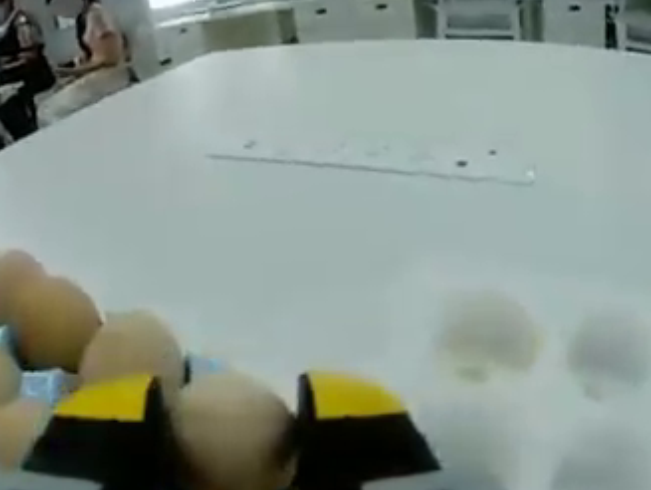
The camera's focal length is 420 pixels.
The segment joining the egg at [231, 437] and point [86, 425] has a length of 3 cm.
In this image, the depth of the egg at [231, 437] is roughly 9 cm.
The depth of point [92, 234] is 28 cm.
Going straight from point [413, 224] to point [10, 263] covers 23 cm.
